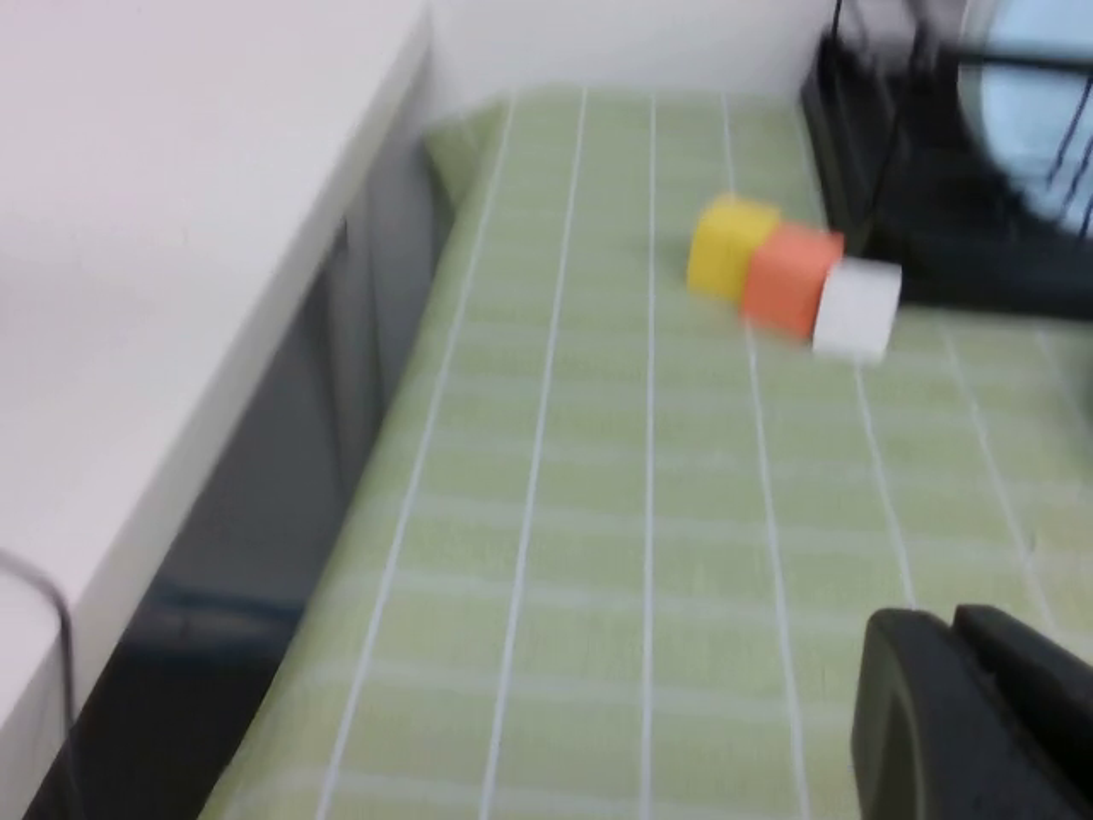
Q1. I need the width of the orange block at pixel 791,263. I need it in mm. Digits only.
A1. 36

Q2. Work out how far the yellow block at pixel 735,226 is from the orange block at pixel 791,263. I need it in mm. Digits only.
A2. 40

Q3. What's the camera depth reading for the white block at pixel 859,299 in mm? Digits only.
A3. 483

Q4. Longest side of the orange block at pixel 791,263 — how long in mm? Digits only.
A4. 52

Q5. Does the white block at pixel 859,299 stretch wider than 70 millimetres?
A5. No

